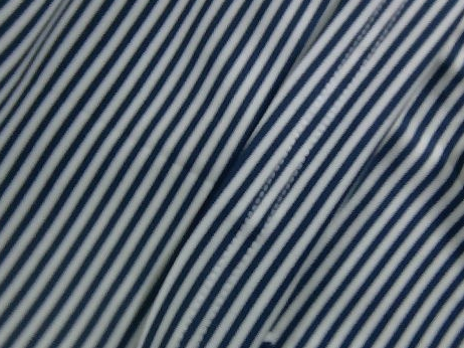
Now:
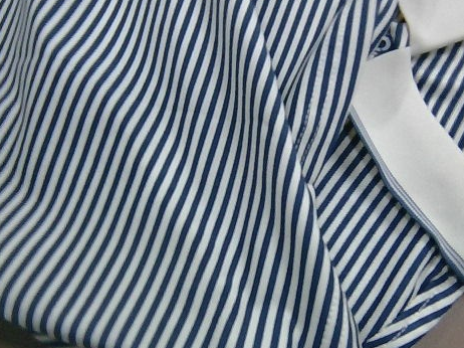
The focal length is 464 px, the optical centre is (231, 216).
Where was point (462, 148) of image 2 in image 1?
out of view
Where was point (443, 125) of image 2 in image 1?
out of view
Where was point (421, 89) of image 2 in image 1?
out of view
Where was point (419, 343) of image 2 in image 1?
out of view
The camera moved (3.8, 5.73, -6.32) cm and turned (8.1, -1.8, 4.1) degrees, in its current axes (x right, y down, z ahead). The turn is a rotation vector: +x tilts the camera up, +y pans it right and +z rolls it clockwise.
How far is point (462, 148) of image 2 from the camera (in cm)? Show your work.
Same point in image 1: out of view, so can't triangulate
Depth by eye ≈ 22.8 cm
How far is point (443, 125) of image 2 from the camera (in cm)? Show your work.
Same point in image 1: out of view, so can't triangulate
Depth by eye ≈ 23.2 cm
